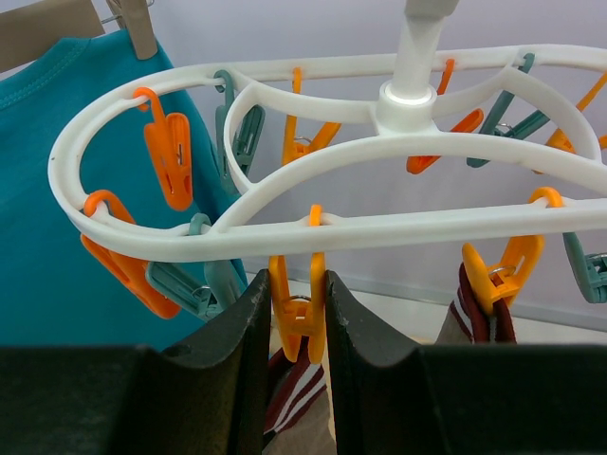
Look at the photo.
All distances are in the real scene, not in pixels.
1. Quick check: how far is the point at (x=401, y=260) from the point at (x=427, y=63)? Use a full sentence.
Measured in 3D, the distance from the point at (x=401, y=260) to the point at (x=427, y=63) is 516 millimetres.
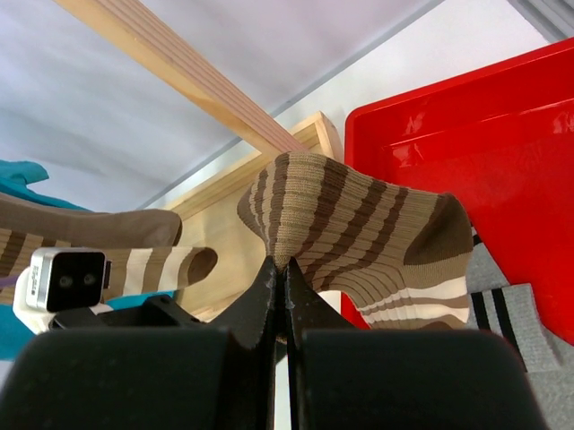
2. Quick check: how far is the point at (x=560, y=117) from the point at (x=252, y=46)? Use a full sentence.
Measured in 3D, the distance from the point at (x=560, y=117) to the point at (x=252, y=46) is 431 millimetres.
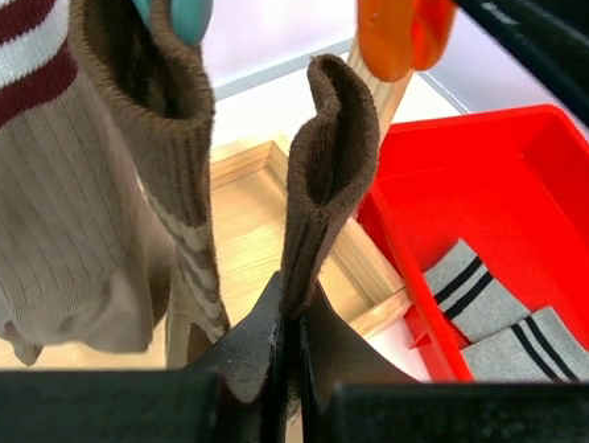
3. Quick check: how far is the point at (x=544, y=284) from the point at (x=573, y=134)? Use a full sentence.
Measured in 3D, the distance from the point at (x=544, y=284) to the point at (x=573, y=134) is 182 millimetres.
